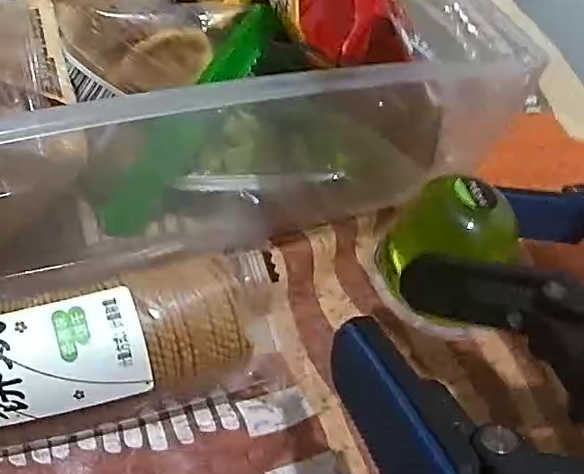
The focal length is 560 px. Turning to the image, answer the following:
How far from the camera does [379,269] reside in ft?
0.655

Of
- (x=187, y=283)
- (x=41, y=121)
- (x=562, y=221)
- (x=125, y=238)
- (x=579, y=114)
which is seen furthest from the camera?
(x=579, y=114)

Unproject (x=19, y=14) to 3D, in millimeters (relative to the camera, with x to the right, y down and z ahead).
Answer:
(-73, -62, 130)

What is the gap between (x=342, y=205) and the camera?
0.191 meters

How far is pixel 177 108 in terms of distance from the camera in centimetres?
10.7

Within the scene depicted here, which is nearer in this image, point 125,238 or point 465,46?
point 125,238

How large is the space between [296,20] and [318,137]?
0.031 meters

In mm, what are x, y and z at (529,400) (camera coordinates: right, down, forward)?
(86, 57, 176)

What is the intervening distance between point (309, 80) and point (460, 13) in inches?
4.21

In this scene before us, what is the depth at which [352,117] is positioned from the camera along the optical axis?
143 millimetres

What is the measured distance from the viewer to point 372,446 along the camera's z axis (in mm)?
102

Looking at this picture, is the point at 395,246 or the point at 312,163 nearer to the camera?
the point at 312,163

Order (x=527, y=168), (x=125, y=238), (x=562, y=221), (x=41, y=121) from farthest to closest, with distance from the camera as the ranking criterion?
(x=527, y=168) → (x=562, y=221) → (x=125, y=238) → (x=41, y=121)

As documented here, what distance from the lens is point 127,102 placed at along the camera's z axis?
104mm

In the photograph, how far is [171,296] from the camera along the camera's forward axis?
12.3 centimetres

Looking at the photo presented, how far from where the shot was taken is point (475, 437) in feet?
0.272

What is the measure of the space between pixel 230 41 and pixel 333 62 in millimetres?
42

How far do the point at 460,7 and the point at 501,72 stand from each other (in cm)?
4.9

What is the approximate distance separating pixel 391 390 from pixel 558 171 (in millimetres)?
226

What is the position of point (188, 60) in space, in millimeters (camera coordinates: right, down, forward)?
(-29, -52, 156)

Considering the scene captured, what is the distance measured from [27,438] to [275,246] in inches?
3.94

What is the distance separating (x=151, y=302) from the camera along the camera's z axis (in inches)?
4.74
